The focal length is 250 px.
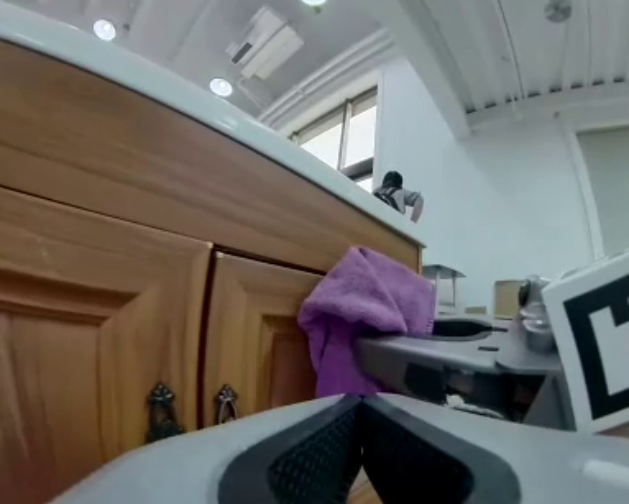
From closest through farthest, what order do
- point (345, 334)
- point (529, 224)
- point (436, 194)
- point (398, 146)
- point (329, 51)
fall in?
1. point (345, 334)
2. point (529, 224)
3. point (436, 194)
4. point (398, 146)
5. point (329, 51)

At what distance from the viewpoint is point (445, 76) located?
197.8cm

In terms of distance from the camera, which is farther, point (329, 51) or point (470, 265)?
point (329, 51)

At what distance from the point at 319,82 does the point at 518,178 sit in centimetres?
405.3

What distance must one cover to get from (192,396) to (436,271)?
189.0cm

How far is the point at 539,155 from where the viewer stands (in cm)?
177.7

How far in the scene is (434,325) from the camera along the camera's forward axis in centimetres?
17.2

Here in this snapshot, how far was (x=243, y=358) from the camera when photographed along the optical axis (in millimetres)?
149

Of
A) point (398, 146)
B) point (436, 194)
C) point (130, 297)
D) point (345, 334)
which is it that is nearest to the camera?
point (130, 297)

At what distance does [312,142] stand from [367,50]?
206.6 cm

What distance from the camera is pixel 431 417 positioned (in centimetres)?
7.1

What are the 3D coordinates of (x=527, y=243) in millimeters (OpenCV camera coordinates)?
(1873, -113, 1713)

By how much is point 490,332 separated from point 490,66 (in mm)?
3107

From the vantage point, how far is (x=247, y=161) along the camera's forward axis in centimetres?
16.6

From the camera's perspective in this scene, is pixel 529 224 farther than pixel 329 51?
No

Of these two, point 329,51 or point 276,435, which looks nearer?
point 276,435

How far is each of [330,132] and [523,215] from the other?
153.91 inches

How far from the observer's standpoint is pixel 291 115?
5.14m

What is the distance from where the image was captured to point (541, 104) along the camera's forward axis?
1794 mm

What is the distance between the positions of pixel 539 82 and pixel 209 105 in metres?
3.31

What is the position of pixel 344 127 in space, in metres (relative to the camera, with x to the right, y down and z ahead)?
(0.486, -2.322, 4.376)

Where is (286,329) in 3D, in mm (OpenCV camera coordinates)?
(-21, 55, 175)

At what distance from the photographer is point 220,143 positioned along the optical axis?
0.15 metres
